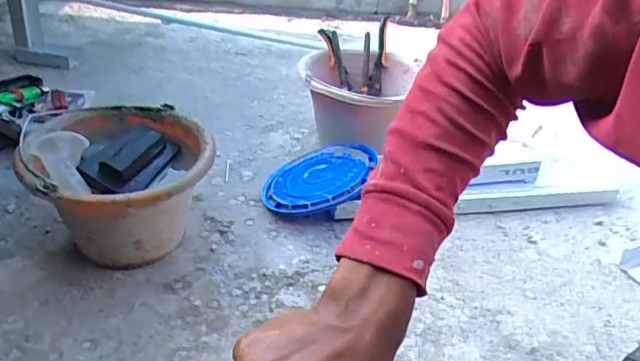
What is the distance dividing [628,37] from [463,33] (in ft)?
0.36

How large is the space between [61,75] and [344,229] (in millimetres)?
903

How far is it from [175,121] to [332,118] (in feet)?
0.99

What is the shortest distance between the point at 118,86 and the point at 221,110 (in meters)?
0.30

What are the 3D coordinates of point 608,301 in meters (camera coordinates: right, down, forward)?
(0.415, 0.174, 0.758)

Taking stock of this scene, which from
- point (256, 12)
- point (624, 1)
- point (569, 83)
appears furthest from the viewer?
point (256, 12)

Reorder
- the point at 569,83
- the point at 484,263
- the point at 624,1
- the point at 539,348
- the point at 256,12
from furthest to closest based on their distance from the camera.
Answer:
the point at 256,12, the point at 484,263, the point at 539,348, the point at 569,83, the point at 624,1

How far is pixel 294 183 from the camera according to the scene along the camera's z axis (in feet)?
2.99

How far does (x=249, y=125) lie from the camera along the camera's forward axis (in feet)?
3.74

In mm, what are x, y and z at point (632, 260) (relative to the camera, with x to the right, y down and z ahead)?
(491, 125, 828)

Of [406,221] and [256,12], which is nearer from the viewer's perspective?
[406,221]

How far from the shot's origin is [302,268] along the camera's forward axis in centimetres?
78.0

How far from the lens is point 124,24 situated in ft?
5.19

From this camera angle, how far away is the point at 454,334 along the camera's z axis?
690mm

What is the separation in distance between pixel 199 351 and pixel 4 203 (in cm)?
45.1

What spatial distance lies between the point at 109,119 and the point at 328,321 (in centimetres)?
62.6

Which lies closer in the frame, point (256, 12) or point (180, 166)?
point (180, 166)

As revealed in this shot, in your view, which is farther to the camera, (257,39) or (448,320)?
(257,39)

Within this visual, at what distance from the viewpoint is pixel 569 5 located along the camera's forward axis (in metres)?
0.30

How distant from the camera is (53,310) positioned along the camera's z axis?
2.248ft

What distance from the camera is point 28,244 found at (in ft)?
2.58

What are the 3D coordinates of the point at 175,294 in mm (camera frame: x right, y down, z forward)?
(-197, 156, 720)

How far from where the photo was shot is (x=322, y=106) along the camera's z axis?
954mm
